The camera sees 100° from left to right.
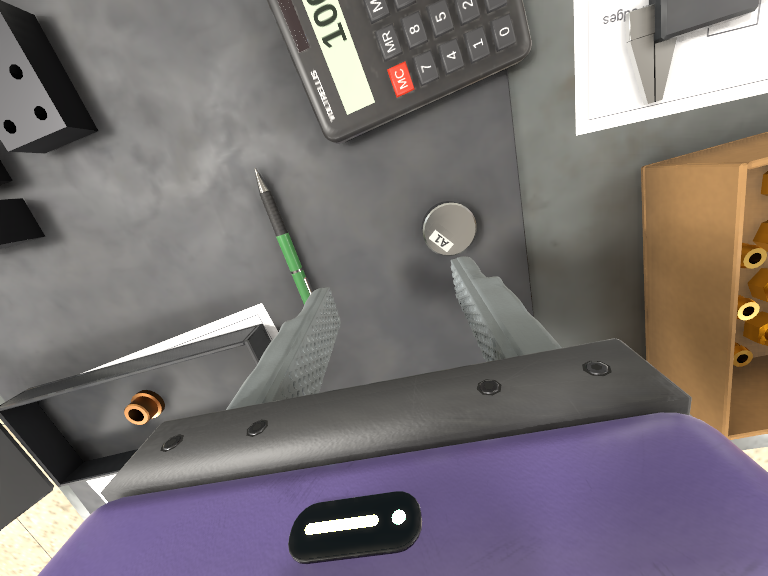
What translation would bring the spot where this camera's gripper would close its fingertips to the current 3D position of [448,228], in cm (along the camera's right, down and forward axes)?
(4.2, -4.7, 5.6)

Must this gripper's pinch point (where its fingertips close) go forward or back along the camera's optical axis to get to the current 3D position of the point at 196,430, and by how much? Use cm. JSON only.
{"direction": "back", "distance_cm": 11.0}

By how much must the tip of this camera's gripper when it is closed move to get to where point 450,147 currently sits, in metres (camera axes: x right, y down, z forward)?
(0.043, -0.105, 0.052)

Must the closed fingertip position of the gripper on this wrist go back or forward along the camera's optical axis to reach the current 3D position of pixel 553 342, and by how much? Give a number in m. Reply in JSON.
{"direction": "back", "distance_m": 0.095}

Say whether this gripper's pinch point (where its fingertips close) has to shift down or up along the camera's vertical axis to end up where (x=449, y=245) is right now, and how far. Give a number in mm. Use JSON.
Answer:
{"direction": "up", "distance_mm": 35}

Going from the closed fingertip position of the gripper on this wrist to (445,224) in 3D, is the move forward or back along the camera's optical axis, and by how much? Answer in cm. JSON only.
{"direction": "forward", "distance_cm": 5.5}

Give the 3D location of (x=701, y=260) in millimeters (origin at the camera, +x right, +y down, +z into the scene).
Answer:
(203, -18, 208)

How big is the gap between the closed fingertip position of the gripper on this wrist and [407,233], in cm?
8.8

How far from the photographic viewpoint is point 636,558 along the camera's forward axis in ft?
0.116

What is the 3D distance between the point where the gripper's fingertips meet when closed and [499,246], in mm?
120

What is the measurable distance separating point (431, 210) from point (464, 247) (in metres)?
0.037

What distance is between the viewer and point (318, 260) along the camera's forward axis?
10.64 inches

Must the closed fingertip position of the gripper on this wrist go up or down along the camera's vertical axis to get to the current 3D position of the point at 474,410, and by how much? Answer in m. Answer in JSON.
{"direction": "down", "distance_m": 0.020}

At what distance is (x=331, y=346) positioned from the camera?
0.536 feet

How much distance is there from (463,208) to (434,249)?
1.42 inches

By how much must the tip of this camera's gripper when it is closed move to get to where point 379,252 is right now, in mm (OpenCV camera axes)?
(-9, -31, 80)

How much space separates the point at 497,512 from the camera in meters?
0.043

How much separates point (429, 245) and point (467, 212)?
0.036m

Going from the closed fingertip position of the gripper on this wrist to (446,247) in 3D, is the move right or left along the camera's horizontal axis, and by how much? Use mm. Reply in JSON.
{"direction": "right", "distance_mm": 42}

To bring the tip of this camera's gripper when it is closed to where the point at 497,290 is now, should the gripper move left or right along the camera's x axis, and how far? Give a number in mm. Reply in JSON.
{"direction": "right", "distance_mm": 39}
